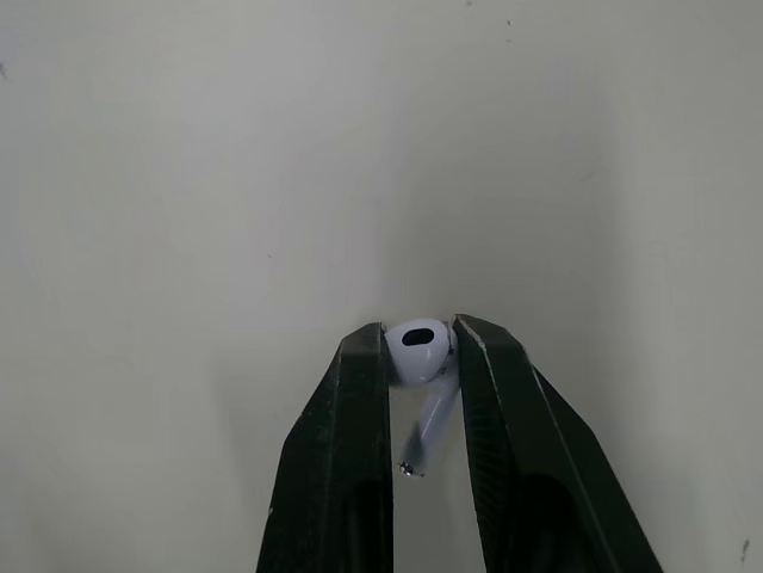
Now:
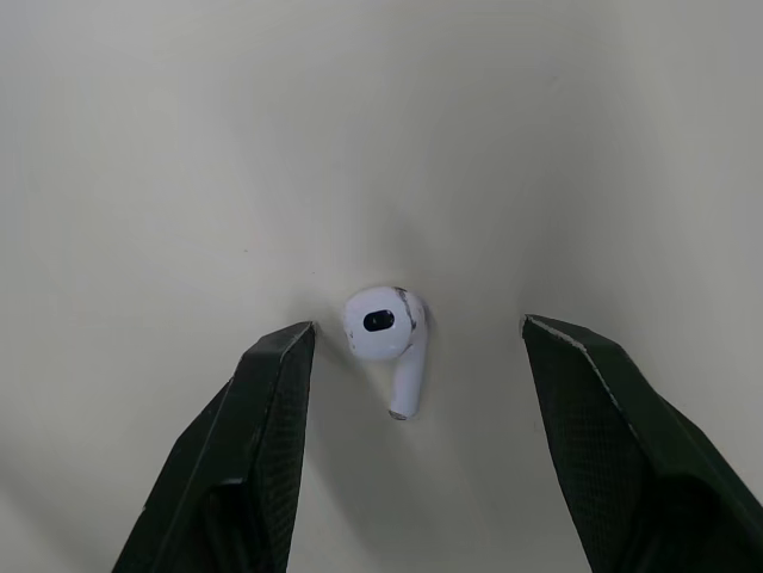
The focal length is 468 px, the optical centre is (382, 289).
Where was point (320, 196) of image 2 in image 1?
[395, 188]
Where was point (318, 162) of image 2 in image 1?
[403, 155]
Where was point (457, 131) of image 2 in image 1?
[544, 162]
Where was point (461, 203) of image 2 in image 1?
[531, 232]
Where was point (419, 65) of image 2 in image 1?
[525, 90]
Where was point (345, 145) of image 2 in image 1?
[434, 145]
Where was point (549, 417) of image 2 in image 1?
on the gripper
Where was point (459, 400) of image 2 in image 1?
hidden
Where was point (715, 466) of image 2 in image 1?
on the gripper
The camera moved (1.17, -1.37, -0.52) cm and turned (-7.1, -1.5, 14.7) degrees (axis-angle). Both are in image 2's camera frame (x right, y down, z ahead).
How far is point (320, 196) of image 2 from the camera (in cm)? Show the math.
Match in image 1: (395, 188)
Lens distortion: small
Without the rotation = (395, 188) rotated by (7.1, 1.5, -14.7) degrees = (373, 124)
Shift in y = 124 - 196 = -72 px
Pixels from centre = 124 - 289 = -165 px
Depth = (focal length * move down - pixels from centre * move ahead) / shift = (468 * (-1.37) - (-165) * (-0.52)) / (-72) = (-641.16 - 85.8) / (-72) = -726.96 / (-72) = 10.1 cm
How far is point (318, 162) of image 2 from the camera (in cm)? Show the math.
Match in image 1: (403, 155)
Lens distortion: small
Without the rotation = (403, 155) rotated by (7.1, 1.5, -14.7) degrees = (372, 88)
Shift in y = 88 - 162 = -74 px
Pixels from centre = 88 - 289 = -201 px
Depth = (focal length * move down - pixels from centre * move ahead) / shift = (468 * (-1.37) - (-201) * (-0.52)) / (-74) = (-641.16 - 104.52) / (-74) = -745.68 / (-74) = 10.1 cm
